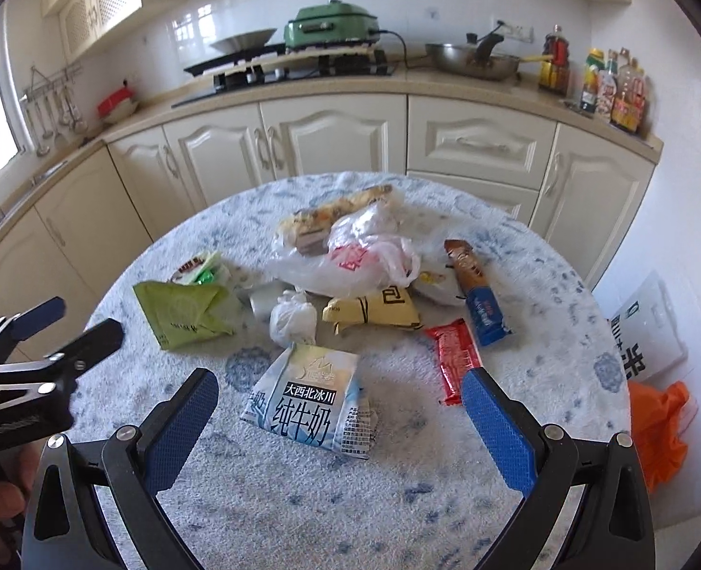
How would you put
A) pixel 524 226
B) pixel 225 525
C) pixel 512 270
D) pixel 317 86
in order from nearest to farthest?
pixel 225 525 → pixel 512 270 → pixel 524 226 → pixel 317 86

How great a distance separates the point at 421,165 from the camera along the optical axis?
720mm

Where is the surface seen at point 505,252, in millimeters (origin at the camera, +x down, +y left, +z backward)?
(-34, -160, -273)

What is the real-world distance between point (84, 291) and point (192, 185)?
2.140ft

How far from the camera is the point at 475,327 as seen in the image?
0.716 ft

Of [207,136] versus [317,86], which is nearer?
[317,86]

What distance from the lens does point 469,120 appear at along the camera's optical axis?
59.3cm

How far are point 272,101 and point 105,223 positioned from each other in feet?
2.952

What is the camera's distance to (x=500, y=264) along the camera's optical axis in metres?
0.262

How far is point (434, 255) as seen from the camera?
0.897 feet

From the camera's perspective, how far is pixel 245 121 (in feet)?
2.321

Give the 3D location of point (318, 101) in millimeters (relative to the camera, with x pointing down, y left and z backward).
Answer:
(-463, 75, -636)

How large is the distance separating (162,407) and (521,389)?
216 mm

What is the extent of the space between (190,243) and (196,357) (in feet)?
0.549

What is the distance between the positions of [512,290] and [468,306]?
0.170ft

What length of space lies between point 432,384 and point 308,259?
0.119m

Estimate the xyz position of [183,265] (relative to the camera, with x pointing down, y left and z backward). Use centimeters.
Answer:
(-2.0, 17.2, -27.1)

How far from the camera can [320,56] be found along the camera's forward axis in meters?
0.758

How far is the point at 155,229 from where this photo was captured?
115.1 centimetres

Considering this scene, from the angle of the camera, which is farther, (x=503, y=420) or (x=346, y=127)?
(x=346, y=127)

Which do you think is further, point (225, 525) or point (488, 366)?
point (488, 366)

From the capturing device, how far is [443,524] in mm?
126

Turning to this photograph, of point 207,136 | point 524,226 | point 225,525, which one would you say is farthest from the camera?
point 207,136
